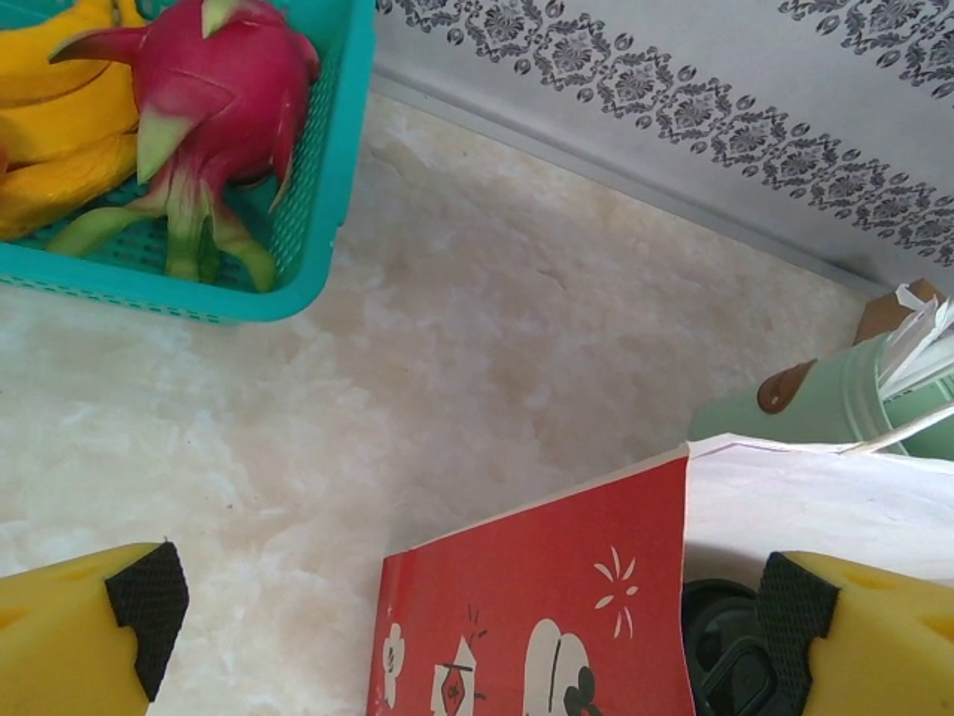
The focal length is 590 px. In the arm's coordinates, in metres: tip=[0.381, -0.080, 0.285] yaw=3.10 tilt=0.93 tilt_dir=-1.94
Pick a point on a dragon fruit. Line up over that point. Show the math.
Dragon fruit: at (216, 90)
Spot straight below the gripper: (276, 600)
Gap right in the picture ~ -0.074 m
Gap up in the picture ~ 0.250 m
Picture right, in the arm's axes = (cos(yaw), sin(yaw)) = (cos(3.10), sin(3.10)) = (-0.999, 0.042)
Picture up, in the arm's axes = (-sin(yaw), cos(yaw)) = (-0.042, -0.999)
Move = gap right * picture right + gap up * picture up = -0.074 * (-0.999, 0.042) + 0.250 * (-0.042, -0.999) = (0.063, -0.253) m
New position = tip + move = (0.381, -0.080) + (0.063, -0.253) = (0.444, -0.333) m
Length of the move = sqrt(0.063**2 + (-0.253)**2) = 0.261 m
Already lined up (within 0.02 m)? 0.261 >= 0.02, so no
